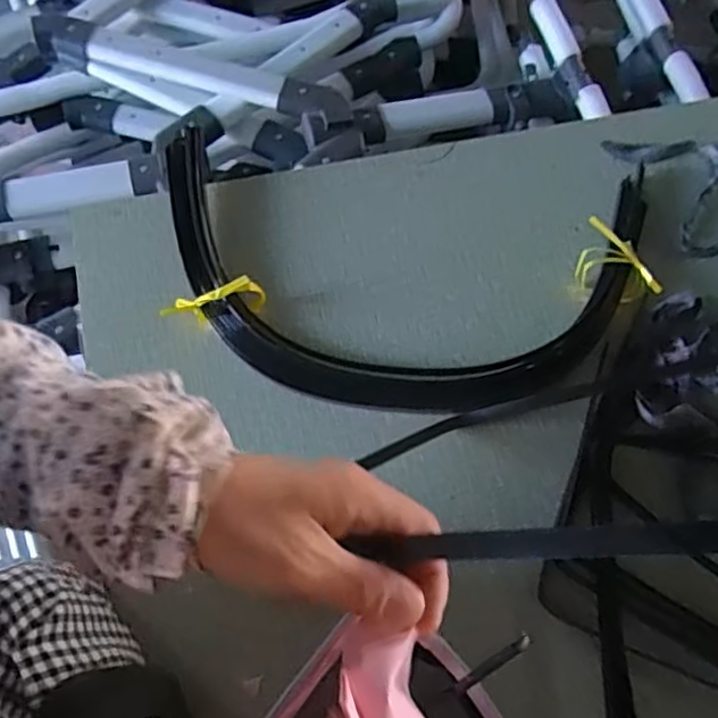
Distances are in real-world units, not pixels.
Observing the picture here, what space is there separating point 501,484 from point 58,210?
618 millimetres

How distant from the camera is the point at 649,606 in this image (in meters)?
0.534

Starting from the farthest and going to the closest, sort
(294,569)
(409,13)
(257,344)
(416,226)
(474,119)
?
(409,13) > (474,119) > (416,226) > (257,344) > (294,569)

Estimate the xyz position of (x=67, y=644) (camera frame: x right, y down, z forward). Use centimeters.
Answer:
(-16.5, 16.2, 38.2)

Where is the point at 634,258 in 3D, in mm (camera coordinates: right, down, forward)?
(259, -94, 631)

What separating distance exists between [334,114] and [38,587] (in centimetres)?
61.6

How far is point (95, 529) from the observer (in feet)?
0.904

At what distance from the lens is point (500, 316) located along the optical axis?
641mm

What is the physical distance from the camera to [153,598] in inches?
21.08

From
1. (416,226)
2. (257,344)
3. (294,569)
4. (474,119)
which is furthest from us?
(474,119)

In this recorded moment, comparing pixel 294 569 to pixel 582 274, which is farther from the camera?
pixel 582 274

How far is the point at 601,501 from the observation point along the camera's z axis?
0.572 meters

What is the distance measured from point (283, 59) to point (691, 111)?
50.0 cm

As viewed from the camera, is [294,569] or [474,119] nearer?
[294,569]

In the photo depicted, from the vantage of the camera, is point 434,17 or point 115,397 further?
point 434,17

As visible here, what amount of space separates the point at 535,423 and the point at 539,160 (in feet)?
0.933

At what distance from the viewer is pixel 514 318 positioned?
25.24 inches

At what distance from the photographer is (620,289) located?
63.3 cm

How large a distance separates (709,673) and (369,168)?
1.780ft

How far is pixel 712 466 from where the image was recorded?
1.884ft

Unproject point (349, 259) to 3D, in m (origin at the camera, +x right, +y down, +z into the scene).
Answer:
(-0.010, -0.098, 0.664)

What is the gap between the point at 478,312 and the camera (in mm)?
643

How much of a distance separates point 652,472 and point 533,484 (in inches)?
4.02
